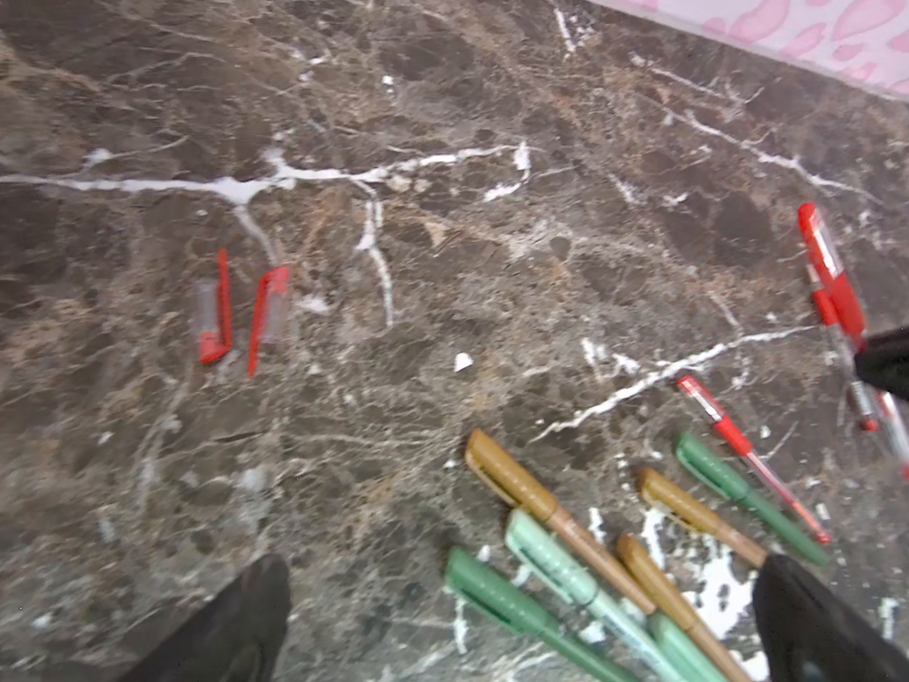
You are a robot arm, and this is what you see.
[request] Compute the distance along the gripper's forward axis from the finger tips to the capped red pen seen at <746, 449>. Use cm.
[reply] About 18.9 centimeters.
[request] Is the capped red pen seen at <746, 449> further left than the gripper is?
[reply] No
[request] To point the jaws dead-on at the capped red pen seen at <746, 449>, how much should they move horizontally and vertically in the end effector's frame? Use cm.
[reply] Right by 15.1 centimeters and down by 14.3 centimeters.
